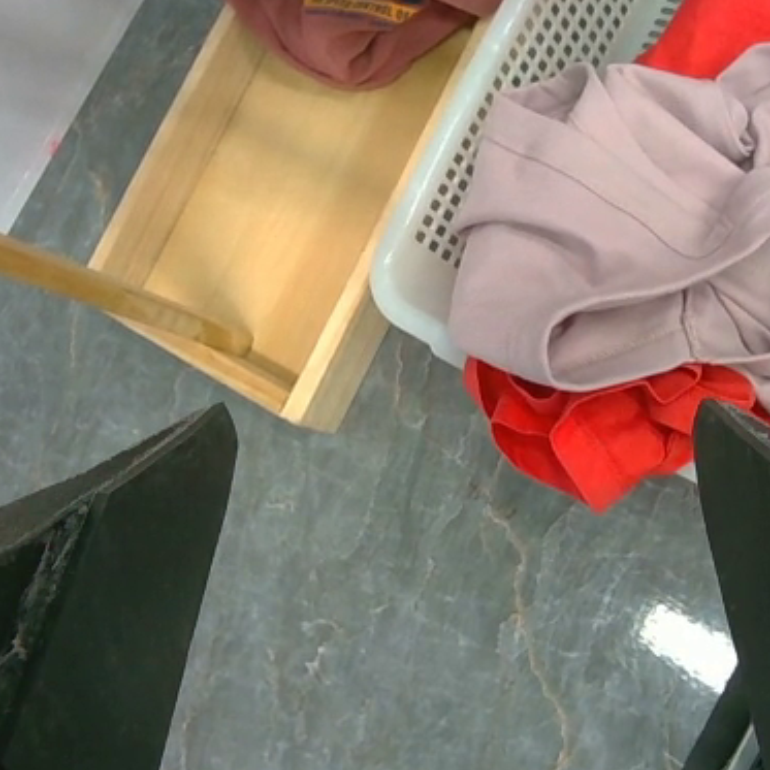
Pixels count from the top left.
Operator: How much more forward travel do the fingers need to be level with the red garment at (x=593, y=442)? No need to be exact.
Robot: 0.11 meters
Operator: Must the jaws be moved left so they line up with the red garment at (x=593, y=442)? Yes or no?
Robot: no
